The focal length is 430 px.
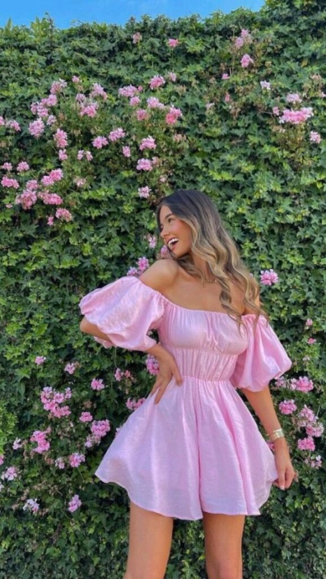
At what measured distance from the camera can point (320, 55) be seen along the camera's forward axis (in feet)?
9.44

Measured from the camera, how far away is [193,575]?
8.45ft

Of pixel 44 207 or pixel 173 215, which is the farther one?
pixel 44 207

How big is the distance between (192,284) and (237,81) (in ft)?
5.59

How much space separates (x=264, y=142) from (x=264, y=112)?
0.22 metres

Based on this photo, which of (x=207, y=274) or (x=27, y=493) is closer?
(x=207, y=274)

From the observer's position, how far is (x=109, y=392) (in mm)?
2658

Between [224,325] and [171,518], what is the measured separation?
82 centimetres

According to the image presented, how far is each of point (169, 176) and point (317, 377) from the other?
1544 millimetres

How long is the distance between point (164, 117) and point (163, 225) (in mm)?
1129

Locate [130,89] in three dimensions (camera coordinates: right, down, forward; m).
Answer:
(-0.22, -1.34, 2.90)

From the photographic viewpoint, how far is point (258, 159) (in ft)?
9.12

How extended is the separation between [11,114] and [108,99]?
67cm

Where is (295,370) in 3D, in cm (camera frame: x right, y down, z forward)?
(79, 48, 258)

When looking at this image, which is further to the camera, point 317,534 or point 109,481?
point 317,534

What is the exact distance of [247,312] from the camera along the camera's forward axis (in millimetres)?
2033

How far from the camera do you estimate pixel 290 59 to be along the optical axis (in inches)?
116

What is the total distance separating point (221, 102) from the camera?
9.46ft

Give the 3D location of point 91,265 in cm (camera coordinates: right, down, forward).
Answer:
(-45, -15, 273)

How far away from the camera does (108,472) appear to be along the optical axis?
185 cm

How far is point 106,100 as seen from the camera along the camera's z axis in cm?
293
